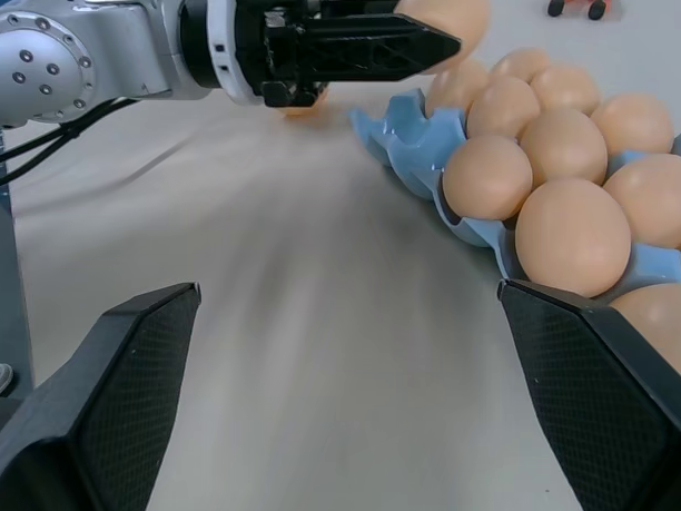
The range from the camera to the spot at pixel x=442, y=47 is 187 millimetres.
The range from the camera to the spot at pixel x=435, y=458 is 156 millimetres.
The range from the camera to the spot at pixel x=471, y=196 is 200 millimetres.
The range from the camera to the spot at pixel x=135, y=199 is 285 millimetres.
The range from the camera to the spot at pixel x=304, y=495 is 150 millimetres.
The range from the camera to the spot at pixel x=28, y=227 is 273 millimetres.
